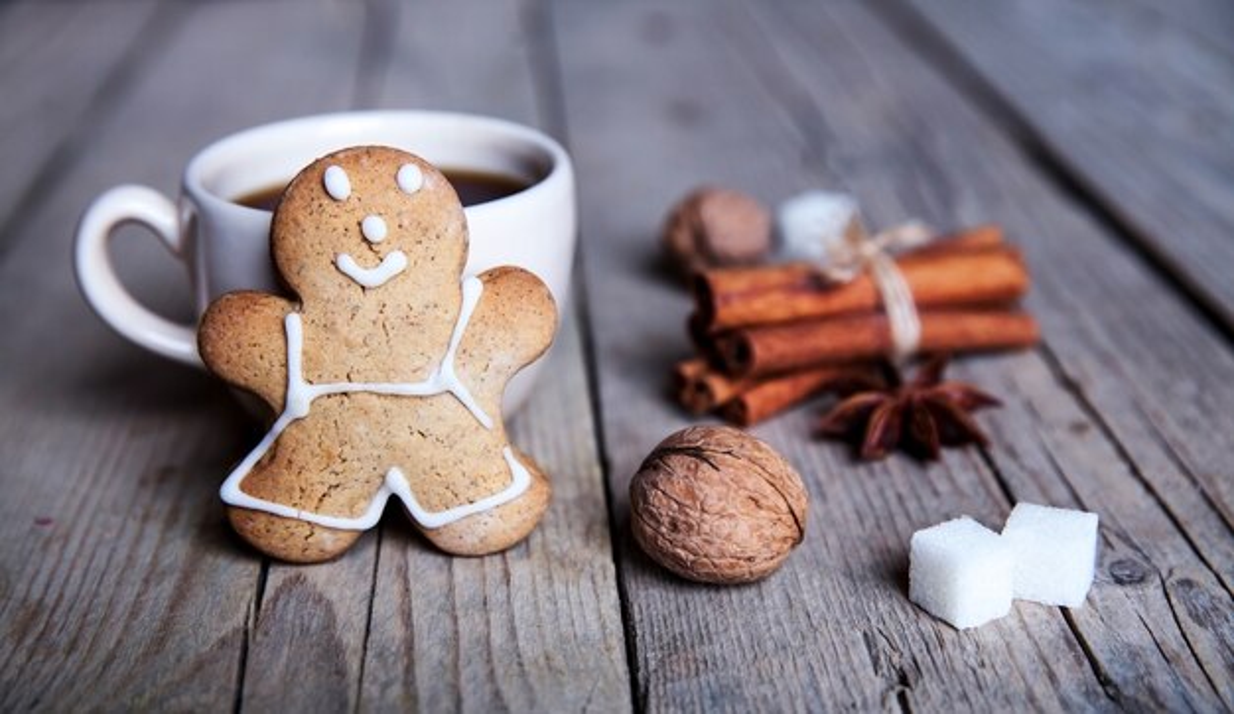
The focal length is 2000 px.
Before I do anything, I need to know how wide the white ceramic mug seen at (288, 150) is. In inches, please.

3.1 inches

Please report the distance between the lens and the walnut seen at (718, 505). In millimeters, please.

403 millimeters

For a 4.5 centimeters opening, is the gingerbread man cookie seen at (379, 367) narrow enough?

no

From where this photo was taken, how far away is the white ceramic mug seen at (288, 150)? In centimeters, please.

47.0 centimeters

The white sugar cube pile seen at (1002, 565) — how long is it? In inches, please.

1.5 inches

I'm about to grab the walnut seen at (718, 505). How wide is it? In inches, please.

1.4 inches

